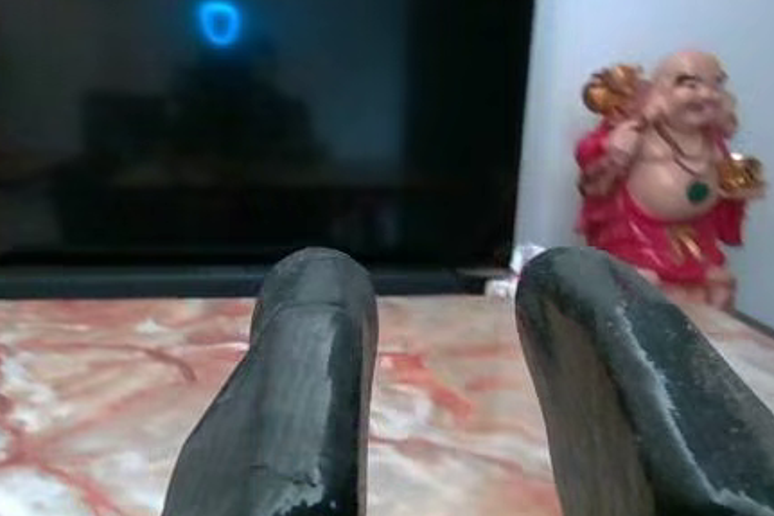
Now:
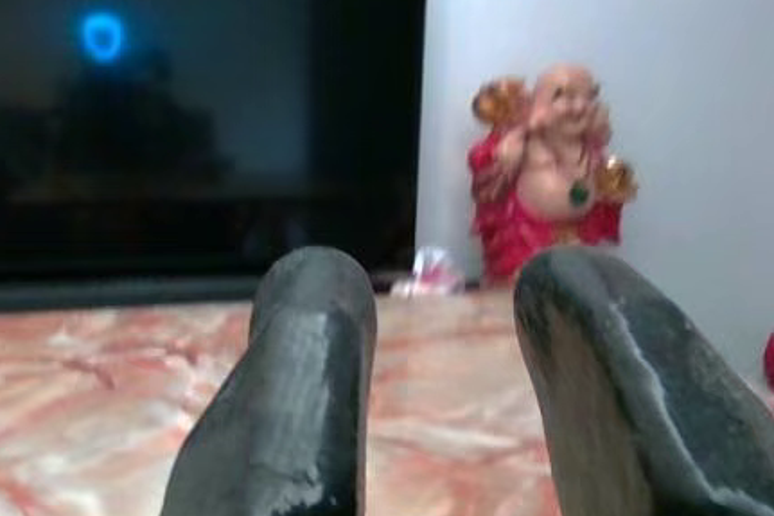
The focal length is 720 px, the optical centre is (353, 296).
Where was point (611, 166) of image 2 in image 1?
[736, 161]
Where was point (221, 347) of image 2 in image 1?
hidden
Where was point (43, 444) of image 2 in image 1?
[121, 439]
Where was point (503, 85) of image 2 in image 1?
[618, 72]
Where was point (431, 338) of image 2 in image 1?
hidden
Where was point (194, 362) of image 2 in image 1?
hidden
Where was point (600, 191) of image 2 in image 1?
[723, 188]
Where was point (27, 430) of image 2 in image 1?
[107, 423]
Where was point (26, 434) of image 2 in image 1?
[105, 426]
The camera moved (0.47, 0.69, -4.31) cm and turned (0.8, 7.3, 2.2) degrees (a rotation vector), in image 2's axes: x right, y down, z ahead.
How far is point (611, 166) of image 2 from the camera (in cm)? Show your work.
In image 1: (736, 161)
Lens distortion: small
With the camera's turn undone = (736, 161) rotated by (-0.8, -7.3, -2.2) degrees = (620, 167)
Parallax in x = 620 - 611 = 9 px, too small to triangulate
Estimated depth ≈ 138.0 cm
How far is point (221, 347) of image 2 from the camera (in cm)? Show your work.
In image 1: hidden, so can't triangulate
Estimated depth ≈ 72.5 cm
